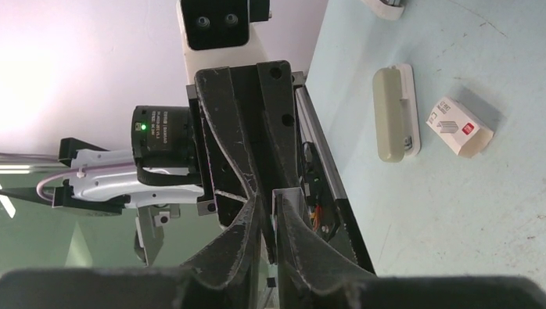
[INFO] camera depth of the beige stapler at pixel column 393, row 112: 0.364 metres
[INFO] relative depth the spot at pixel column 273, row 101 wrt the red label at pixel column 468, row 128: -0.072 metres
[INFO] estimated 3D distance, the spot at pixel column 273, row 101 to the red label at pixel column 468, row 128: 0.176 metres
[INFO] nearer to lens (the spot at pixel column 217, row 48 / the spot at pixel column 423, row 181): The spot at pixel column 217, row 48
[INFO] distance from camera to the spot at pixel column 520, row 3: 0.253 metres
